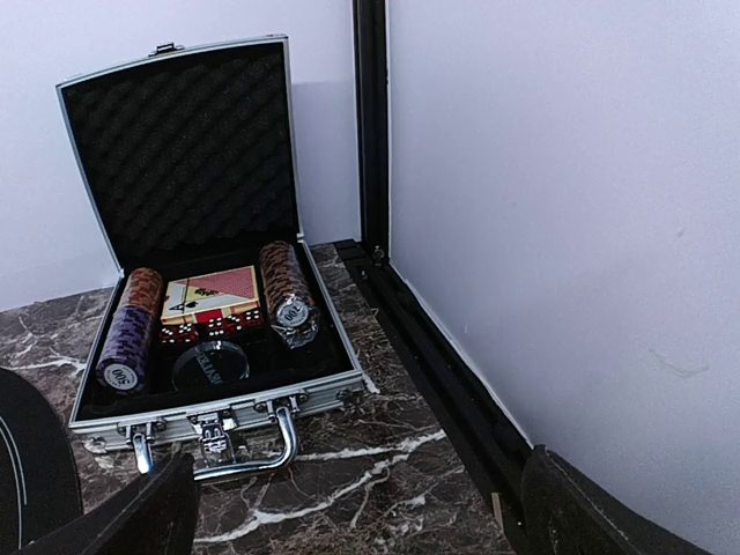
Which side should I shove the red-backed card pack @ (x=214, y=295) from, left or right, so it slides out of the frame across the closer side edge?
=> right
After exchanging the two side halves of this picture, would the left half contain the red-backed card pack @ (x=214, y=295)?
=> no
